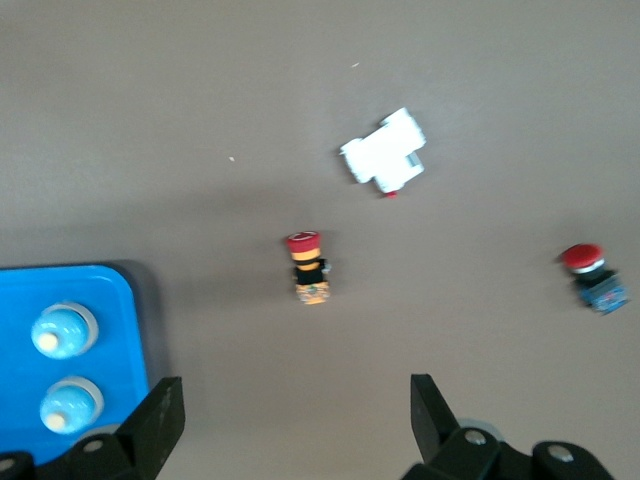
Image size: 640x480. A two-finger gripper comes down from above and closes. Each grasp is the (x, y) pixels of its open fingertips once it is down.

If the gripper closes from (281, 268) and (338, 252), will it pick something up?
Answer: Yes

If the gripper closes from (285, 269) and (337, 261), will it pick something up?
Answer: Yes

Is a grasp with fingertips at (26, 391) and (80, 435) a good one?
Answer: No

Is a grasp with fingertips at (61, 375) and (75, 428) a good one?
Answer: Yes

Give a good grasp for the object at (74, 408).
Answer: [[48, 379], [102, 423]]

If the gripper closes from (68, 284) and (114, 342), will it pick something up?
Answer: No

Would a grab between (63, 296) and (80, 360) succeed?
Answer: Yes

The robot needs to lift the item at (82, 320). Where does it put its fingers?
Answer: [[45, 300], [92, 356]]

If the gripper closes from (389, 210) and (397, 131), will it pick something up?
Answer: No

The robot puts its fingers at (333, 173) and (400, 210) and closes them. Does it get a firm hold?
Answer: No

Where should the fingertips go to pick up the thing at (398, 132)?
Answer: [[361, 127], [410, 185]]

